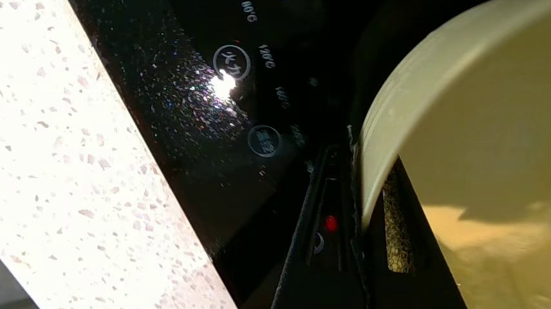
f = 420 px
**Say whether the spot at (544, 61) is located less than 300 mm from the camera that shot this. True or false?**
true

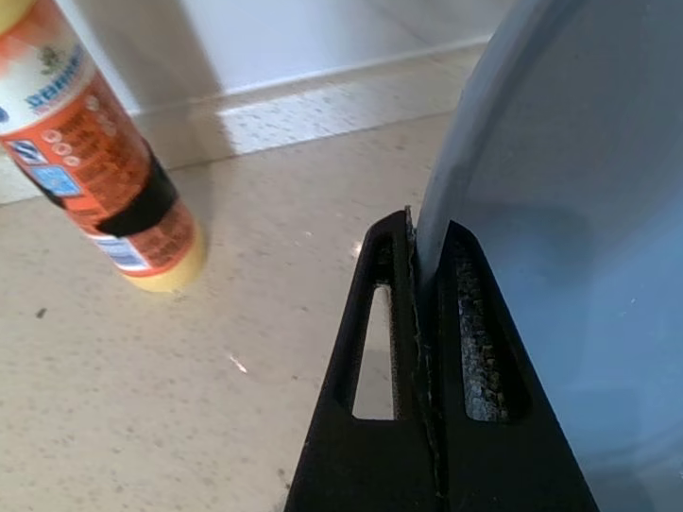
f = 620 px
**Say whether the spot at (68, 325) is located less than 250 mm from the camera that shot this. True or false?**
false

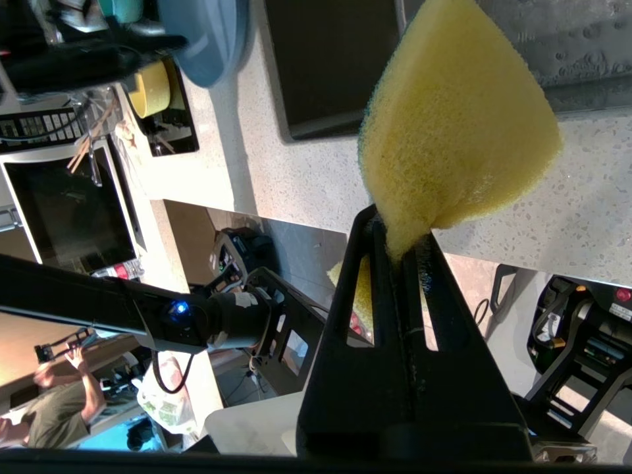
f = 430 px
**Say whether the spot at (615, 432) is located less than 400 mm from the camera that shot this. True or false?**
false

